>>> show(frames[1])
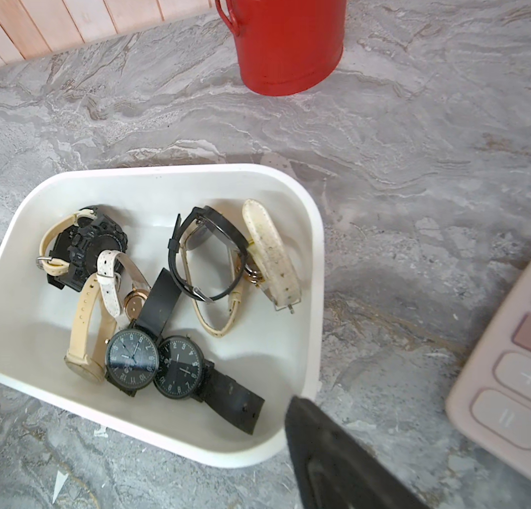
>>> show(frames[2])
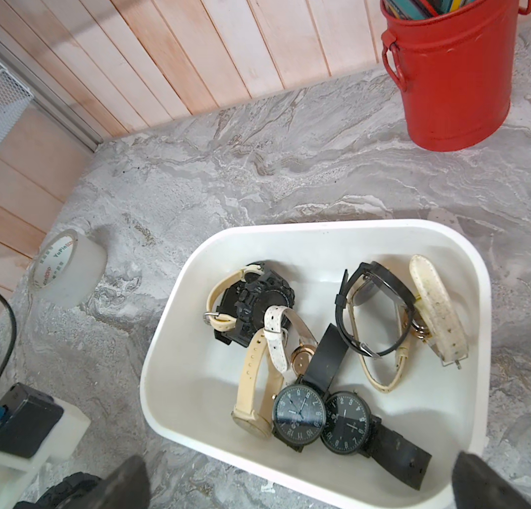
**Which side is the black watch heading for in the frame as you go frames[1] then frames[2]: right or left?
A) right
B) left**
A)

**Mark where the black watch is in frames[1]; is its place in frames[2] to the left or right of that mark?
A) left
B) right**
B)

